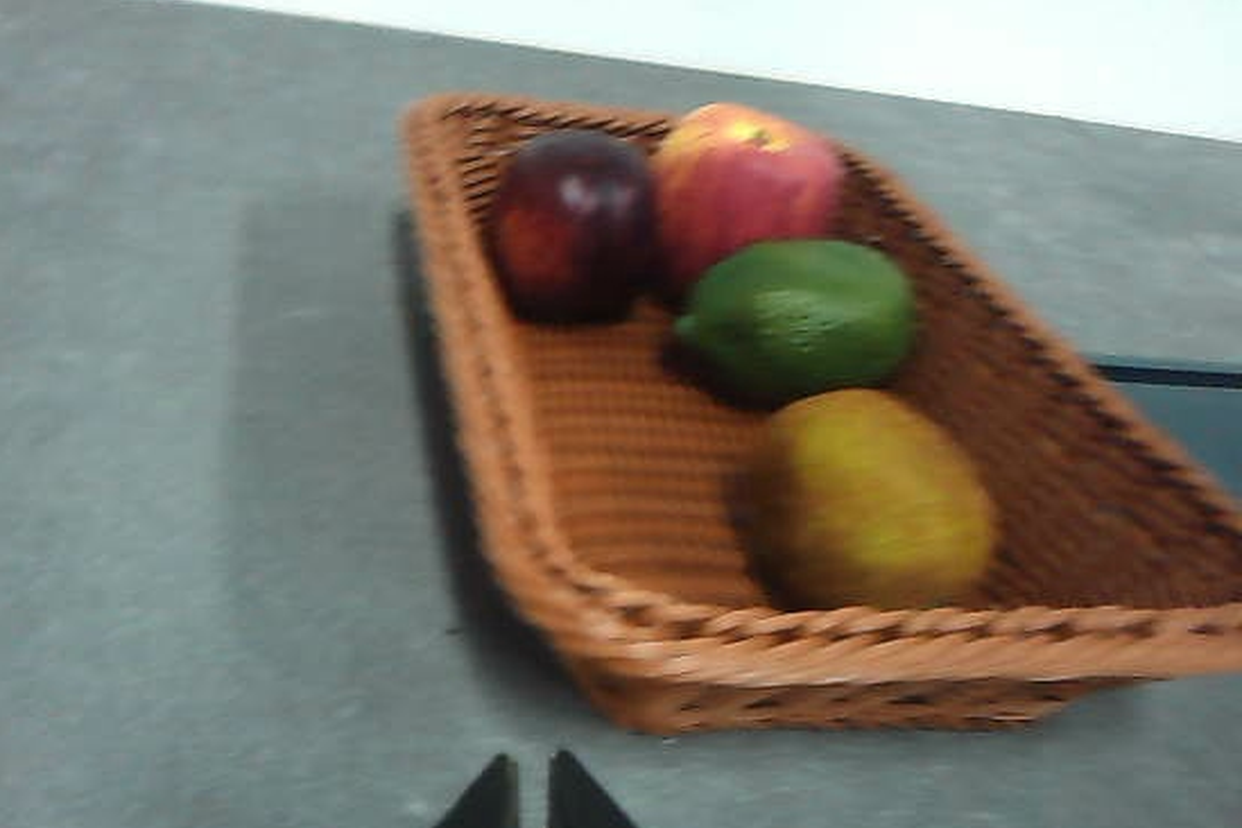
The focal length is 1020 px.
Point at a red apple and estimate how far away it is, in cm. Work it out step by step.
Position in the image: (745, 188)
Opposite edges: (656, 208), (834, 147)
Span in pixels = sqrt((834 - 656)^2 + (208 - 147)^2) = 188 px
Physical span: about 6.8 cm
Depth = focal length * physical span / span in pixels = 1020 * 6.8 / 188 = 36.9 cm
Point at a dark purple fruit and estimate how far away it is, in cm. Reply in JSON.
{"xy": [571, 220], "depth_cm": 34.7}
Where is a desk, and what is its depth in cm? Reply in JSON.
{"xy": [64, 559], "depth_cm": 26.3}
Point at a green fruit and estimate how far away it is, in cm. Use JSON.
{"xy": [801, 315], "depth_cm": 33.0}
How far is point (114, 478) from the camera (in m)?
0.290
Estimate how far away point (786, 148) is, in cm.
36.5
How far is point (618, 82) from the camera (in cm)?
64.9
